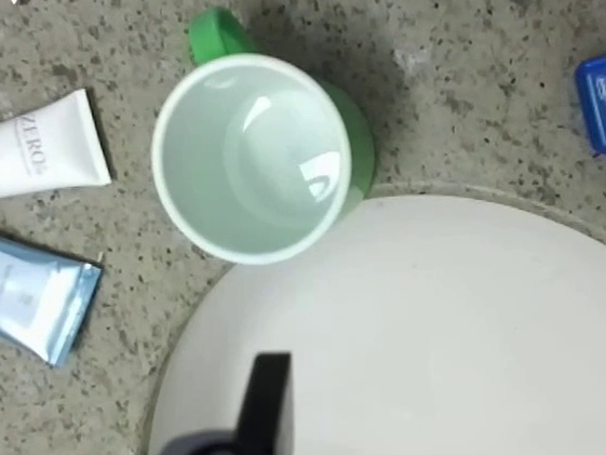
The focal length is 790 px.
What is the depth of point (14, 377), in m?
0.426
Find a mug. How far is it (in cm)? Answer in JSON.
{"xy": [264, 154], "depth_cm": 35.3}
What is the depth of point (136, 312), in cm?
40.7
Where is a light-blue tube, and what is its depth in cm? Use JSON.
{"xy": [18, 289], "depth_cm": 39.7}
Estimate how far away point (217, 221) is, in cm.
31.4
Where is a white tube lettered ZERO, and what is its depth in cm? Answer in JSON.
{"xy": [32, 154], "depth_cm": 37.8}
